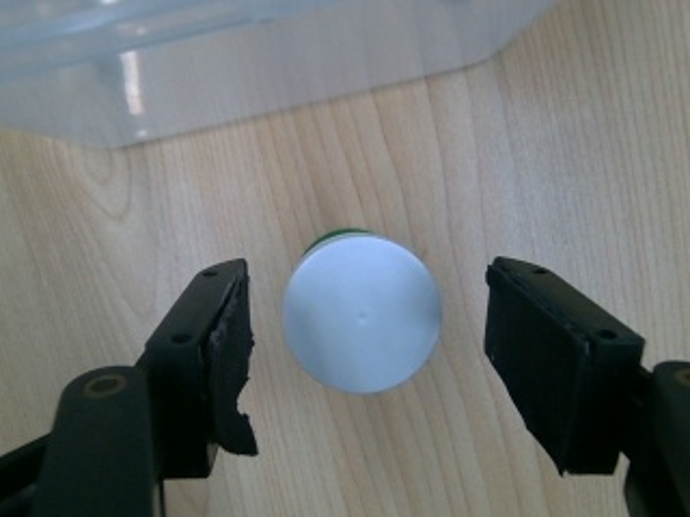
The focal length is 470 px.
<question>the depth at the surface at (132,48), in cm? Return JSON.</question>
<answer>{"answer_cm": 6.9}</answer>
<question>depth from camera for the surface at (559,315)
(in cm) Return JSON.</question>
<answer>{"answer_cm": 7.8}</answer>
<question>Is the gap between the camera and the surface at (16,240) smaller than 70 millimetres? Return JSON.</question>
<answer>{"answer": false}</answer>
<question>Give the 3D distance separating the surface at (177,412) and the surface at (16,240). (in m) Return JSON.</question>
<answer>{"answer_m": 0.134}</answer>
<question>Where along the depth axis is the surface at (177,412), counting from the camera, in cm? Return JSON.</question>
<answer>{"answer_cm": 7.0}</answer>
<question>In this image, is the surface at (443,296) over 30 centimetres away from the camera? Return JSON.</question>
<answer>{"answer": false}</answer>
